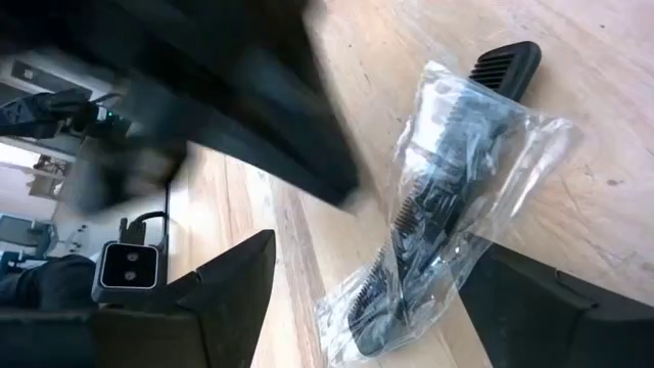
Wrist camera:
Operator: what is distance of the point at 65,331 to the camera
Robot: 3.6 cm
Operator: the depth at the point at 162,62?
Robot: 10.1 cm
Operator: Of the point at 161,304 and the point at 80,332, which one is farther from the camera?
Robot: The point at 161,304
Operator: Give me the range from the camera to the point at 57,56.
Robot: 9.8 cm
Operator: Guess how far the point at 119,26 is from the lens.
Robot: 9.6 cm
